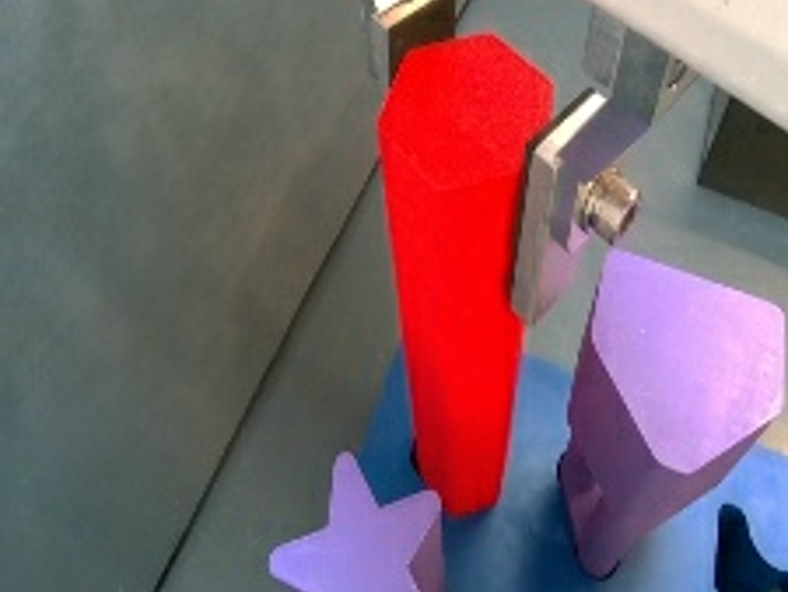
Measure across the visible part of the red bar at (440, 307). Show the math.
True span ≈ 13.2 cm
Opposite edges: (420, 470), (475, 39)
Span in the image = √((475 - 420)² + (470 - 39)²) = 434 px
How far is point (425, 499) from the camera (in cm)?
13.9
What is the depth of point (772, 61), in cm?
6.1
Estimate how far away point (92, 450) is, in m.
0.256
